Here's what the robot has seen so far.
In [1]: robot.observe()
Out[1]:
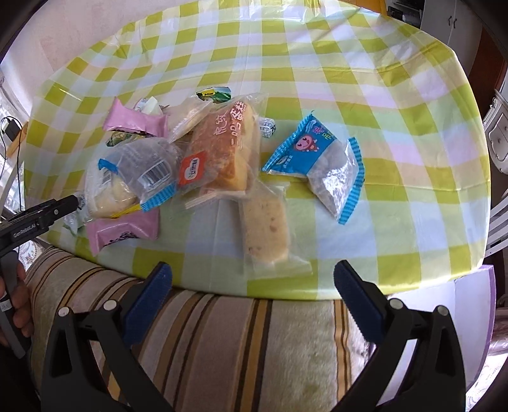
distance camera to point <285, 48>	314 millimeters
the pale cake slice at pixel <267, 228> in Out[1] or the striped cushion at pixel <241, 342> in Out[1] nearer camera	the striped cushion
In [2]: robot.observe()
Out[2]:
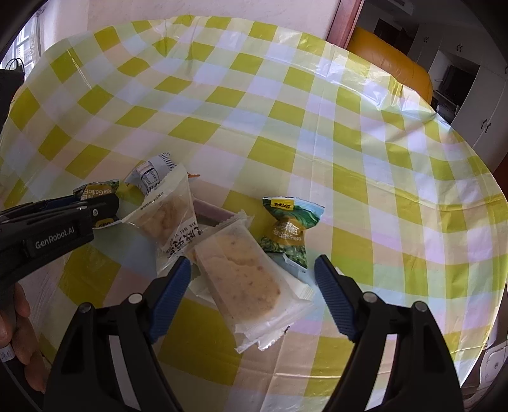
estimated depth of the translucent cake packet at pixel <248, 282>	106 millimeters
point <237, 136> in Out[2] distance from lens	253 millimeters
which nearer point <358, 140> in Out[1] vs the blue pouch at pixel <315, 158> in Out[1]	the blue pouch at pixel <315, 158> in Out[1]
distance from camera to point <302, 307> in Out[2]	98 millimeters
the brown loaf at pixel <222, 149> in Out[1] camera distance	140 millimeters
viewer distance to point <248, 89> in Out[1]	264 millimeters
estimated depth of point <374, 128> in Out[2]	309 millimeters
